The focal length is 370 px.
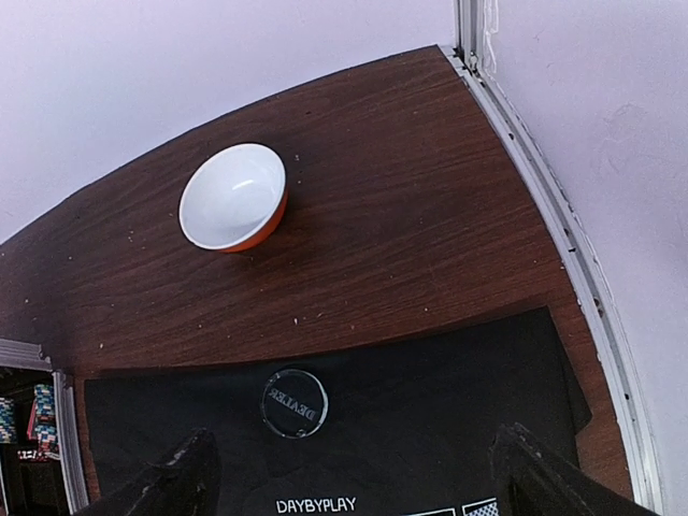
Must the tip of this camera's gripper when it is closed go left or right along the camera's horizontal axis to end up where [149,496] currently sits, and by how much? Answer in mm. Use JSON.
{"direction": "left", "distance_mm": 43}

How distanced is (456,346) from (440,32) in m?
0.404

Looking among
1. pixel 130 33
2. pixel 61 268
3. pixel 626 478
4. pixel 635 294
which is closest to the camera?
pixel 626 478

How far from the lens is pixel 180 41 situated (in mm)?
360

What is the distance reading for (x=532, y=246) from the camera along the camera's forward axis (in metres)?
0.303

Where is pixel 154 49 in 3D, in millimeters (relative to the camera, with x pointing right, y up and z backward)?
(-241, 254, -358)

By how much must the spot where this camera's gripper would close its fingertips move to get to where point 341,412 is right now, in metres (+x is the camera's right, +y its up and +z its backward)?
(-0.008, -0.074, -0.189)

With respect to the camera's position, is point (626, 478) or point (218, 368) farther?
point (218, 368)

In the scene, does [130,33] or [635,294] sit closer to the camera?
[635,294]

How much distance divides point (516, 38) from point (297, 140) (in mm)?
285

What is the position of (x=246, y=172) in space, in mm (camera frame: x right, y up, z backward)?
(-107, 86, -365)

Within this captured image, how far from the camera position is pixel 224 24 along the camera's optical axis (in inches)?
14.08

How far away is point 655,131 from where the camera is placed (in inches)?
7.39

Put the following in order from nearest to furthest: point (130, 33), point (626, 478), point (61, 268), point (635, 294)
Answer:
1. point (626, 478)
2. point (635, 294)
3. point (130, 33)
4. point (61, 268)

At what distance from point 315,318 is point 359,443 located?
117 millimetres

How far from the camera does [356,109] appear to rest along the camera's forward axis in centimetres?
41.4

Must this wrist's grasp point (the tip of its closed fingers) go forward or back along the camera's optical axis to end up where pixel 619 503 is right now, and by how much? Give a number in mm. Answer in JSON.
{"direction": "back", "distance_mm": 47}

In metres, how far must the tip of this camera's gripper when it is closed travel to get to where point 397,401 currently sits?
0.195

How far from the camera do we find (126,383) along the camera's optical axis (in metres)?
0.326

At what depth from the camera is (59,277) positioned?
17.25 inches

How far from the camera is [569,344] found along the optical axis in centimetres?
26.3

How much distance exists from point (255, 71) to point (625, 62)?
0.419m

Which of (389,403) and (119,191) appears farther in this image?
(119,191)

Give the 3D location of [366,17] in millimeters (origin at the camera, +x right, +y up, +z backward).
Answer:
(21, 296, -390)

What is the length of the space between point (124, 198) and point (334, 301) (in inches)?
14.31

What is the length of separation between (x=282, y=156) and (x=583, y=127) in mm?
325

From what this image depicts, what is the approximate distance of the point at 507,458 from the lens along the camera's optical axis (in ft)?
0.262
